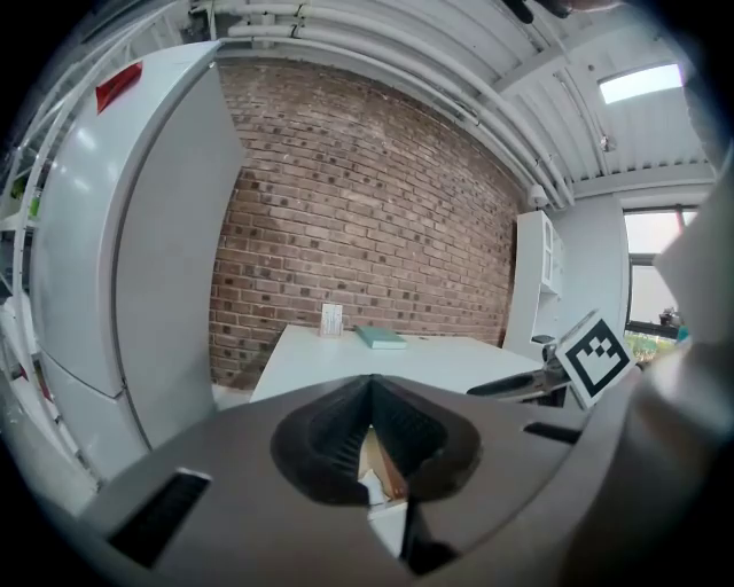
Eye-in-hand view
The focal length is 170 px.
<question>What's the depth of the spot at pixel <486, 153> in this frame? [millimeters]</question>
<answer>Somewhere near 1176 mm.</answer>
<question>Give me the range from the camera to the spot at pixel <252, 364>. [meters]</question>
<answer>It's about 0.724 m away.</answer>
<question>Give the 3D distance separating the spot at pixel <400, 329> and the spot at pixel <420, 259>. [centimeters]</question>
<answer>That's roughly 42.8 cm.</answer>
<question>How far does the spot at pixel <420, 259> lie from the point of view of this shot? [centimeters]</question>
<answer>About 98.9 cm.</answer>
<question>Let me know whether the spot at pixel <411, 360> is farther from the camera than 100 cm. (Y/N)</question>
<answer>N.</answer>
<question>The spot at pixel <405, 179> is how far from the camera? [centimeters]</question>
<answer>Close to 91.2 cm.</answer>
